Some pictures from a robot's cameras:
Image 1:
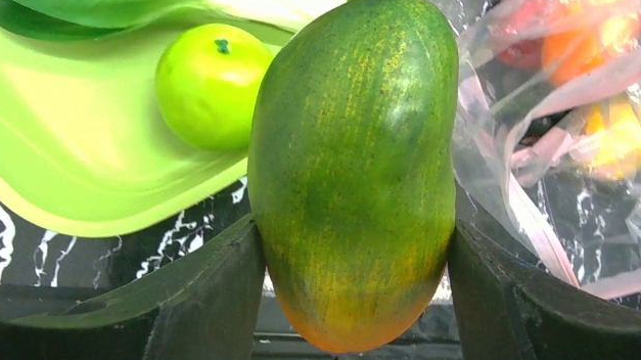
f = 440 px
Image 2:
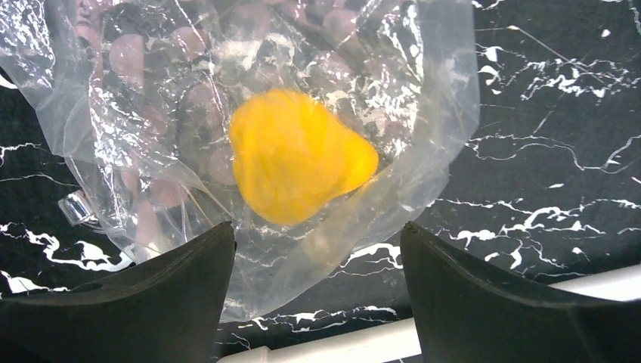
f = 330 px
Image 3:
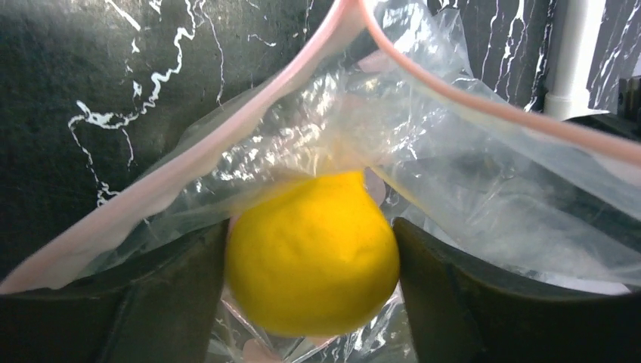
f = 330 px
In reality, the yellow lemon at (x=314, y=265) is 6.6 centimeters wide.
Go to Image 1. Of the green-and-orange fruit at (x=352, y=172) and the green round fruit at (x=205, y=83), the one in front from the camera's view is the green-and-orange fruit.
